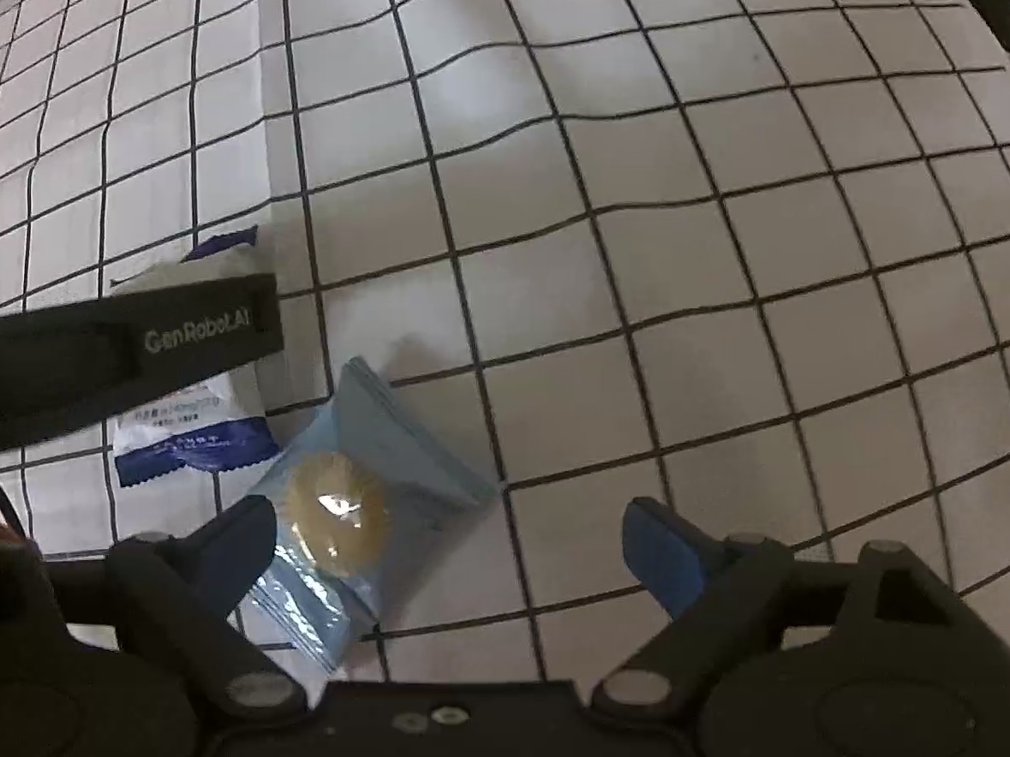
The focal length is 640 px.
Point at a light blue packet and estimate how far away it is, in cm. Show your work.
Position in the image: (325, 610)
Edges: (278, 458), (416, 579)
Size in pixels = √((416 − 278)² + (579 − 458)²) = 184 px
Physical size ≈ 5.5 cm
Depth = focal length × physical size / size in pixels = 640 × 5.5 / 184 = 19.1 cm
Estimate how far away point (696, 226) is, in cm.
19.5
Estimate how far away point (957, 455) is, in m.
0.162
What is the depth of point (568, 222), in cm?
20.2
